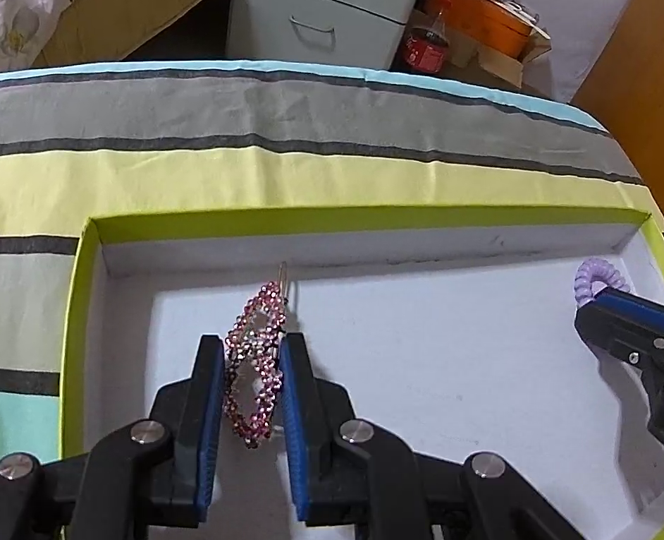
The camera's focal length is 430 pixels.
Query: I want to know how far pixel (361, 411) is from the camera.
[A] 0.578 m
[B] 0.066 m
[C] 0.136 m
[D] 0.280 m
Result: [C]
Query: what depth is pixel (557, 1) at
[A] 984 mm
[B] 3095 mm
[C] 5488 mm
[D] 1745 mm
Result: [A]
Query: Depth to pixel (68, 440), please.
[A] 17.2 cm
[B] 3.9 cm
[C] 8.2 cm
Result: [C]
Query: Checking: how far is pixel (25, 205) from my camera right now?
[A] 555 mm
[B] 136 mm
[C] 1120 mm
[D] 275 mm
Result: [B]
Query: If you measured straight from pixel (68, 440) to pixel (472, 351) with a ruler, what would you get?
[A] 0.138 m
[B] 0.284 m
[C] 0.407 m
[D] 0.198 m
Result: [A]
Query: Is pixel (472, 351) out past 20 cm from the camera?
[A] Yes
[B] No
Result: [B]
